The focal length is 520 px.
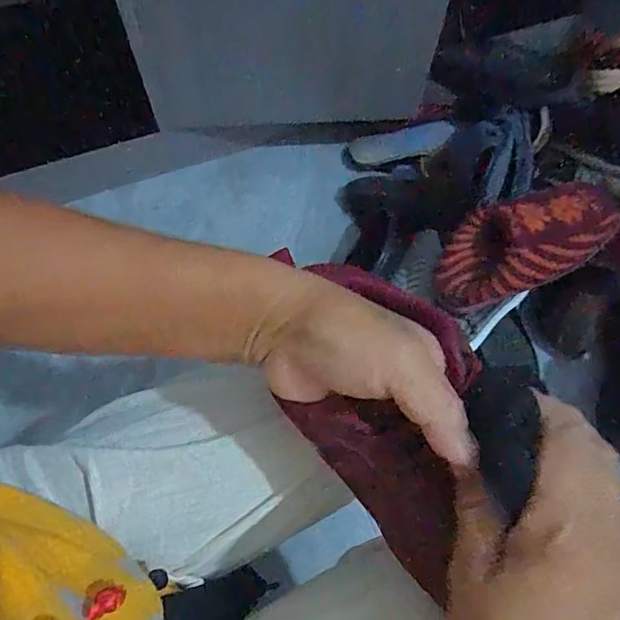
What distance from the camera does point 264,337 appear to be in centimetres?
23.5

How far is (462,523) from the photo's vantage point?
214 mm

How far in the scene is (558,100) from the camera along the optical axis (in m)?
0.795

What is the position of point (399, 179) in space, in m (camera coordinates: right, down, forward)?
(0.150, -0.217, 0.872)

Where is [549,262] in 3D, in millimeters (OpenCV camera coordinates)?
(288, -57, 622)

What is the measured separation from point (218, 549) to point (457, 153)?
69.5 cm

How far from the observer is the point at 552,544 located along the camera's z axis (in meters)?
0.182

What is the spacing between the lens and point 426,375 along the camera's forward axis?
0.204 meters

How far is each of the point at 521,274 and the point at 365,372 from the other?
489mm

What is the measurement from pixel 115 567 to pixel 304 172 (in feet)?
2.413

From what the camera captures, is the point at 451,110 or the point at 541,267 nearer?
the point at 541,267

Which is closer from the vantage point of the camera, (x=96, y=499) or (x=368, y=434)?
(x=368, y=434)

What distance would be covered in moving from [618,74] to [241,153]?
1.931ft

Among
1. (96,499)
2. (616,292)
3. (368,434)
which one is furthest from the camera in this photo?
(616,292)

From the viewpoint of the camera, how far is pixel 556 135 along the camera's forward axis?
79.3 centimetres

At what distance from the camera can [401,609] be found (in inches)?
11.08

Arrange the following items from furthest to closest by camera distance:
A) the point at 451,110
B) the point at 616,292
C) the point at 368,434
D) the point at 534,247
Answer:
the point at 451,110, the point at 616,292, the point at 534,247, the point at 368,434

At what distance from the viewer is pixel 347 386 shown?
22.2cm

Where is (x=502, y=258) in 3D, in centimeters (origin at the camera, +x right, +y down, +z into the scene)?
(23.4, -6.3, 62.8)

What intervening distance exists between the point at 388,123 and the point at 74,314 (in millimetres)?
720

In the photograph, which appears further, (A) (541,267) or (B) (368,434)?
(A) (541,267)

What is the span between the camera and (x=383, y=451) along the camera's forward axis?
23.9 centimetres

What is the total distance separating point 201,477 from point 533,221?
49.0 cm
